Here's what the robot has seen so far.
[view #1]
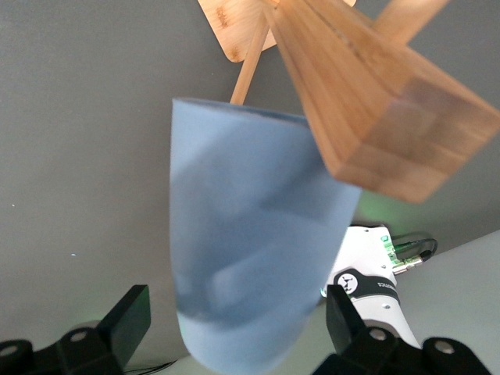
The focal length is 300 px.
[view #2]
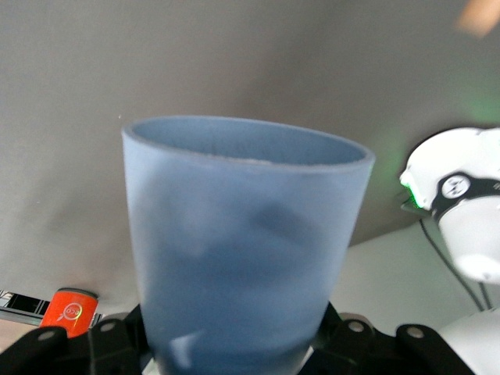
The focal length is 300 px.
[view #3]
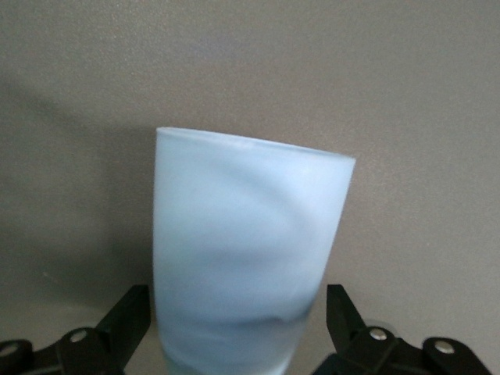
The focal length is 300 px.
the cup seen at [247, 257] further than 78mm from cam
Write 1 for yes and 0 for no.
1
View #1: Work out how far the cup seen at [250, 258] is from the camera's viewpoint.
About 105mm from the camera.
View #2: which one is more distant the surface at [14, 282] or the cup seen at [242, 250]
Probably the surface at [14, 282].
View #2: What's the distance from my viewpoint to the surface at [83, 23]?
Roughly 424mm.
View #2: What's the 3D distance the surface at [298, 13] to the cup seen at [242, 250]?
409mm
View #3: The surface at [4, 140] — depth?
I'd say 131mm.
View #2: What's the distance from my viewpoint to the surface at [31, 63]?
478mm.
